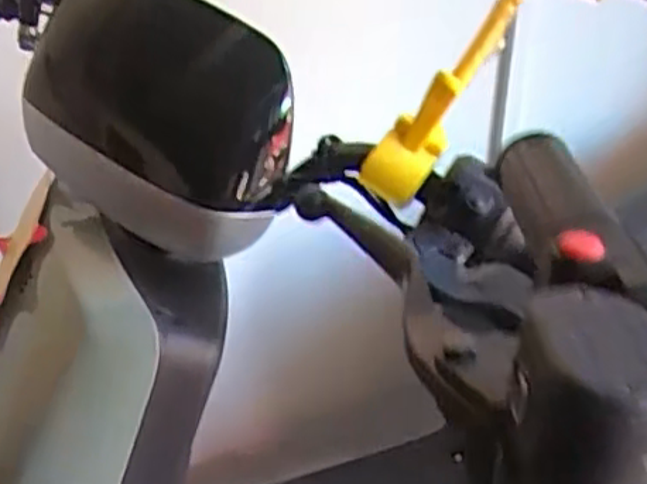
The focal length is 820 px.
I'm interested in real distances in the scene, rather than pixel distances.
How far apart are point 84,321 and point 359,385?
26.80 inches

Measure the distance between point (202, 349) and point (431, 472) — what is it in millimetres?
623

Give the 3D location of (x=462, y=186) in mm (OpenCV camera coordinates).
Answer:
(85, -34, 523)

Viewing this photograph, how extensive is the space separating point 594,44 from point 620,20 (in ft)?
0.096

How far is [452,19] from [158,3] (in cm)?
22.6

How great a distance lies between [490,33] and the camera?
57.8 centimetres

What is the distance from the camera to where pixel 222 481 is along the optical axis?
1.402 m

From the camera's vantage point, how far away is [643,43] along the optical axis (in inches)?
26.00

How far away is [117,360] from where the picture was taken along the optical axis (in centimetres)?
58.4

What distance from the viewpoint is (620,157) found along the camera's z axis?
1.327 metres

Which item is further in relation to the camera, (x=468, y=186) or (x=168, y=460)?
(x=168, y=460)

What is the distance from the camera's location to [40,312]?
636mm

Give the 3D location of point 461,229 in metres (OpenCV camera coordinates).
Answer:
(0.087, -0.008, 0.537)

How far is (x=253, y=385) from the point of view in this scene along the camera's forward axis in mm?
1229

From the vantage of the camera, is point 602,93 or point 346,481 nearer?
point 602,93

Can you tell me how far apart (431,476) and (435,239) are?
2.154ft

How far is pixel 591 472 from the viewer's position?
202mm

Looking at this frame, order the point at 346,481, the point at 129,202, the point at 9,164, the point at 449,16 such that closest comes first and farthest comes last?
the point at 129,202
the point at 449,16
the point at 9,164
the point at 346,481

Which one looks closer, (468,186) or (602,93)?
(468,186)

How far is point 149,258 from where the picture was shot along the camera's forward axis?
2.025 ft

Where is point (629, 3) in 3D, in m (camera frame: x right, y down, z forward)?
(0.194, -0.152, 0.561)

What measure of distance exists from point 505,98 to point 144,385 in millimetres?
344

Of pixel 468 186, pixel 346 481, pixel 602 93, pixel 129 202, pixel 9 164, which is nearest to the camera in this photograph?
pixel 468 186
